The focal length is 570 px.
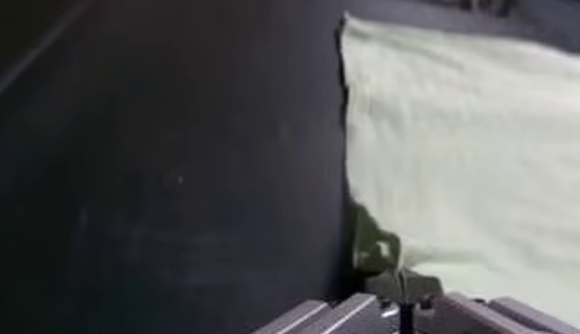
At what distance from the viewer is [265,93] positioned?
0.448m

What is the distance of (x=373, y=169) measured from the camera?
0.380 metres

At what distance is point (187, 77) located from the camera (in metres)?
0.453

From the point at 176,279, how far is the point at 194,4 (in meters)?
0.347

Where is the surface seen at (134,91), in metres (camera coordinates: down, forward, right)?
(-0.054, 0.428, -0.108)

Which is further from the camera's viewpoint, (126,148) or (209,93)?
(209,93)

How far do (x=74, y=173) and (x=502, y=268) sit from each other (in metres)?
0.249

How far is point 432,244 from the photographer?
322 mm

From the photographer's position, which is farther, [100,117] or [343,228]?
[100,117]

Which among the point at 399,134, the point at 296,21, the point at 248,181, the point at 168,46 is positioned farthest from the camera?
the point at 296,21

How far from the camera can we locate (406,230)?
33.3cm

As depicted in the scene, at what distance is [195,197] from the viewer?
34.2cm

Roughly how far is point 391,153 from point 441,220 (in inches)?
2.83

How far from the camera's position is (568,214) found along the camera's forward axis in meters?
0.352

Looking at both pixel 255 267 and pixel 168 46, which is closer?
pixel 255 267

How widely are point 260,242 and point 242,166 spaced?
0.222 feet

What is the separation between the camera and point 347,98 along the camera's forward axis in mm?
455

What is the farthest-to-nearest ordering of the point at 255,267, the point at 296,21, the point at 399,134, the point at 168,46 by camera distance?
the point at 296,21 > the point at 168,46 > the point at 399,134 > the point at 255,267

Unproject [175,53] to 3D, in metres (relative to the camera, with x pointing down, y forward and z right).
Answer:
(-0.093, 0.482, -0.091)

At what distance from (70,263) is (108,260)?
0.055ft

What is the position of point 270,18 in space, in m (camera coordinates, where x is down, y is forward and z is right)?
(-0.145, 0.562, -0.017)

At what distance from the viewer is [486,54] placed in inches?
21.73

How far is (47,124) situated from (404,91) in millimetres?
265
